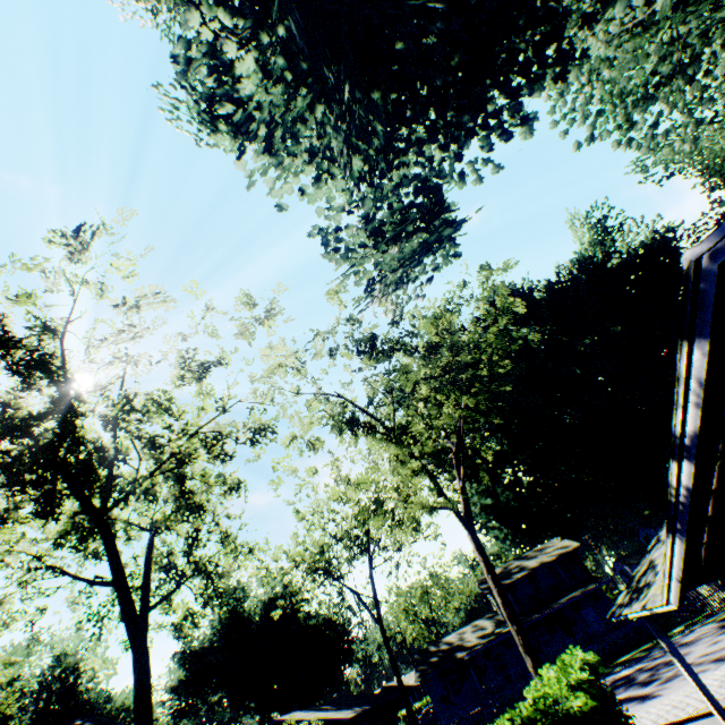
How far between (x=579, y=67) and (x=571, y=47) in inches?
14.5

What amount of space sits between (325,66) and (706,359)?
18.8ft

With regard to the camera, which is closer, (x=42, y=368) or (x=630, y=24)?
(x=630, y=24)

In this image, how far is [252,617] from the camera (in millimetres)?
50688

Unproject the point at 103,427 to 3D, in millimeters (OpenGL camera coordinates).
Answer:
(-9411, -2368, -13180)

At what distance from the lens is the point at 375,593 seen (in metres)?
47.7

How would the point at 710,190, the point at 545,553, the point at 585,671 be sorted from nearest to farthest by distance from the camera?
the point at 585,671 < the point at 710,190 < the point at 545,553

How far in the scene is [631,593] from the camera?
892 cm

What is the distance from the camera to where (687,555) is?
213 inches

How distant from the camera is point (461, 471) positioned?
21781 millimetres

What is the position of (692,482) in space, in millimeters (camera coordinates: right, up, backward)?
(4096, -1482, -4496)

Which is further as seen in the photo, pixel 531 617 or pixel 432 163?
pixel 531 617

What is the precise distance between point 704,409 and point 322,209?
7877 mm

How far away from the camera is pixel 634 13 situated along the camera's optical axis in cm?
940

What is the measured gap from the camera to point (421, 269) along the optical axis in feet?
39.3

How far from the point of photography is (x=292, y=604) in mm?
59469

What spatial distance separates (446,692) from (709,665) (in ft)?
89.6

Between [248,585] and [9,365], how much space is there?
176ft

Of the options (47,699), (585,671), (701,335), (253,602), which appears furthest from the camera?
(47,699)

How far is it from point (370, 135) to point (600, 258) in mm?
31322

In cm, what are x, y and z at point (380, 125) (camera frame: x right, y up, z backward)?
(27, 363, -555)

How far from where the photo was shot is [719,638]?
19.6m

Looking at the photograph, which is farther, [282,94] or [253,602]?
[253,602]
